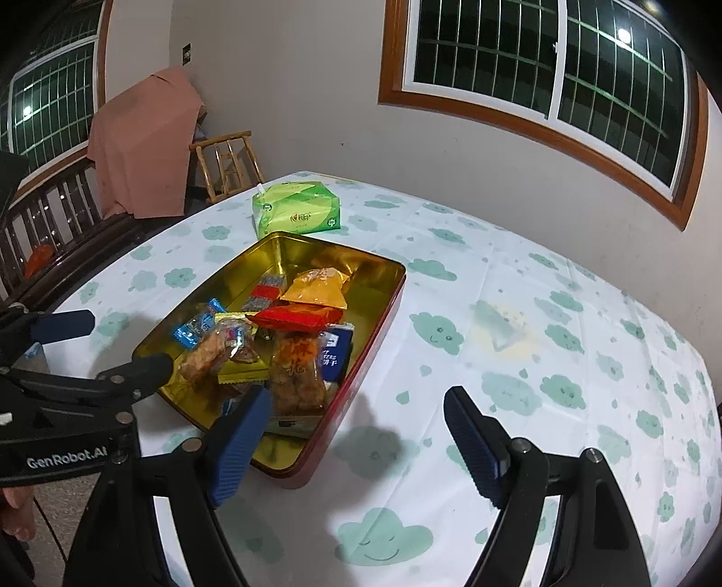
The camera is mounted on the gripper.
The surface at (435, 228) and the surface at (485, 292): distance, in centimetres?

Around 18.1 centimetres, point to point.

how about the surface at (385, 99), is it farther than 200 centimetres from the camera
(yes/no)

no

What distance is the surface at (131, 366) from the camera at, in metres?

0.097 metres, roughly.

